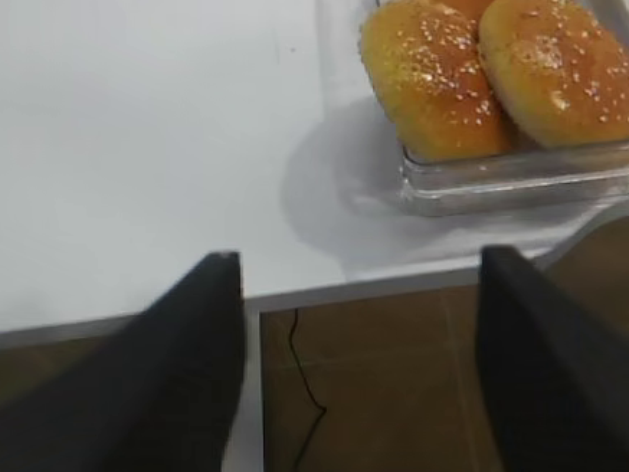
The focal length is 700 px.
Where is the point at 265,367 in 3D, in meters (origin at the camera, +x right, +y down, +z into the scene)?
(-0.081, 0.220, 1.227)

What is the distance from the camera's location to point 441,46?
0.290 meters

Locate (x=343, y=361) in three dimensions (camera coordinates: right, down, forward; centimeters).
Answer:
(4.9, 21.0, 121.5)

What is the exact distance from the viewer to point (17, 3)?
1.472ft

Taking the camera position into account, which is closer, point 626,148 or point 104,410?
point 104,410

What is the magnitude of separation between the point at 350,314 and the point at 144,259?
0.931 metres

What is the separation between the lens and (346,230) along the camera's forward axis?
335 millimetres

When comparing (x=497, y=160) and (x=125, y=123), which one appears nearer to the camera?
(x=497, y=160)

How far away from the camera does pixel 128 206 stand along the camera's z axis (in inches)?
14.10

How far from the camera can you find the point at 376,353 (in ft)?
3.986

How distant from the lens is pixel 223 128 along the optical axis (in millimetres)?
377

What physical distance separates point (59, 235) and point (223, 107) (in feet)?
0.348

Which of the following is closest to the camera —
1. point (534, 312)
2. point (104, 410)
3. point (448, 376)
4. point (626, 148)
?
point (104, 410)

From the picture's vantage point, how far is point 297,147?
36.4cm

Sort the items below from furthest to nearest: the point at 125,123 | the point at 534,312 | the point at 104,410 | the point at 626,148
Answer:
the point at 125,123, the point at 626,148, the point at 534,312, the point at 104,410

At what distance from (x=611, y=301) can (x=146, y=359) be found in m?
1.272

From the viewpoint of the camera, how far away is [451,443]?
113.3 cm

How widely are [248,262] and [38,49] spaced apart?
0.205 meters

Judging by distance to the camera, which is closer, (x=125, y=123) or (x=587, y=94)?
(x=587, y=94)

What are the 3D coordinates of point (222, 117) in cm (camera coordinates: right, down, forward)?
(-5.0, -6.4, 38.1)

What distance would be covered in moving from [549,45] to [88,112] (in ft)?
0.813

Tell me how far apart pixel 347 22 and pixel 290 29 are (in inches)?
1.35

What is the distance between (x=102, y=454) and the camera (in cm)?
6.4
